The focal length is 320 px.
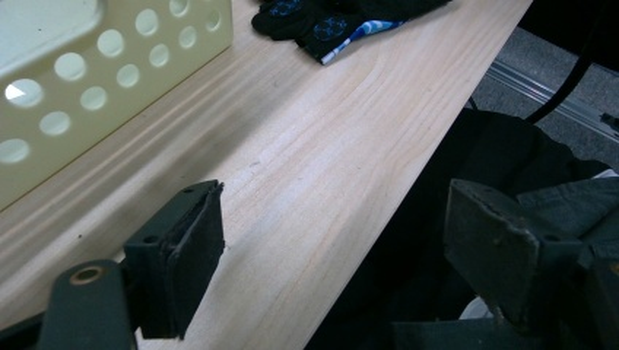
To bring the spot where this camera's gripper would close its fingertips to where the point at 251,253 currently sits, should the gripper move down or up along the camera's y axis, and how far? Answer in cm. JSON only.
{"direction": "down", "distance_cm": 2.1}

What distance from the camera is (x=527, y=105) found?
113.2 cm

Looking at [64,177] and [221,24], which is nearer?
[64,177]

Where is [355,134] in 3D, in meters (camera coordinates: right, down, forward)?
(0.021, -0.019, 0.148)

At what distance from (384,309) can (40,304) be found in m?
0.184

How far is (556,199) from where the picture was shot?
0.685 feet

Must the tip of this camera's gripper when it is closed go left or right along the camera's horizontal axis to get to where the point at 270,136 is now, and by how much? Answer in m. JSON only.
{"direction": "left", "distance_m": 0.027}

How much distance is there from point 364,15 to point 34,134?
0.158 metres

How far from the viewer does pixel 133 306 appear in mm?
62

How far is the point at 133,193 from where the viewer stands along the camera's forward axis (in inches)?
4.84

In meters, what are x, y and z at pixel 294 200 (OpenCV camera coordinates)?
(-0.006, 0.010, 0.129)

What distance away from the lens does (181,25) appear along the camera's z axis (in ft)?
0.415

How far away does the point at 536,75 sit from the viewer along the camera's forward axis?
3.974 feet

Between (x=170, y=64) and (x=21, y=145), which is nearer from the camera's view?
(x=21, y=145)

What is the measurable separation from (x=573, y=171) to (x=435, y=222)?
0.138 metres

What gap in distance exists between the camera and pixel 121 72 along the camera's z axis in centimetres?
11.7

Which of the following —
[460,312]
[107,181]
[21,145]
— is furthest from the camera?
[460,312]

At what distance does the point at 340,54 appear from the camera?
17.1 cm

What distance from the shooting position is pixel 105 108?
12.2cm

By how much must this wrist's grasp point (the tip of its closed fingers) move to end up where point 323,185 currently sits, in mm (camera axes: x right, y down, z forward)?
(-4, -3, 20)

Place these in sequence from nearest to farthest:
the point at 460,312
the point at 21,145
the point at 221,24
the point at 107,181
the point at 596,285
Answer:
the point at 596,285 → the point at 21,145 → the point at 107,181 → the point at 221,24 → the point at 460,312

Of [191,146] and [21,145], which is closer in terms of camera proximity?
[21,145]

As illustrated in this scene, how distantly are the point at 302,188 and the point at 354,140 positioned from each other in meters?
0.035

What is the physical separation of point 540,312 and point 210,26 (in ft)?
0.498

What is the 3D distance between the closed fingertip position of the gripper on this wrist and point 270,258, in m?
0.034

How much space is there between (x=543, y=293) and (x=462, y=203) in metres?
0.029

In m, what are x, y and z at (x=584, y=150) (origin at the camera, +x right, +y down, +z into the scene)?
(0.930, -0.082, 1.063)
